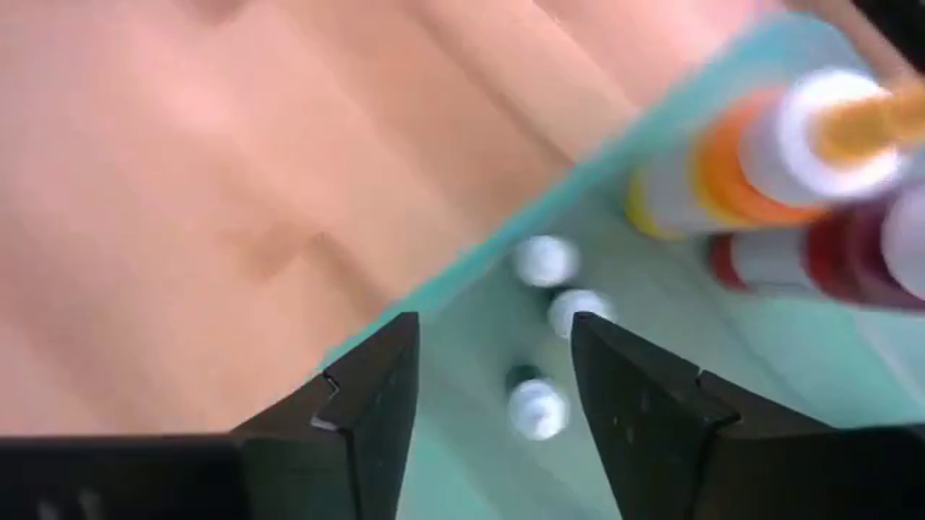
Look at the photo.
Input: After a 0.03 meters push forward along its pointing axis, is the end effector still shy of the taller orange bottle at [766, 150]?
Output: no
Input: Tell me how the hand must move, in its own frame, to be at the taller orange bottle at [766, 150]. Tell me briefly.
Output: You'd move 60 millimeters right, 41 millimeters up and 15 millimeters forward.
